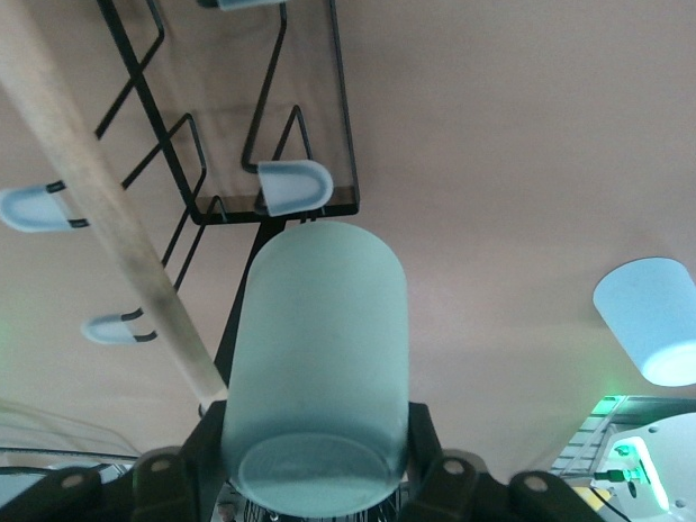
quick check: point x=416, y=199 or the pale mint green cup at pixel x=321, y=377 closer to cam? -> pale mint green cup at pixel x=321, y=377
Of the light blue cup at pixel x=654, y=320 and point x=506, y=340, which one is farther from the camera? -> point x=506, y=340
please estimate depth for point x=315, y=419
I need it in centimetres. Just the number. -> 11.6
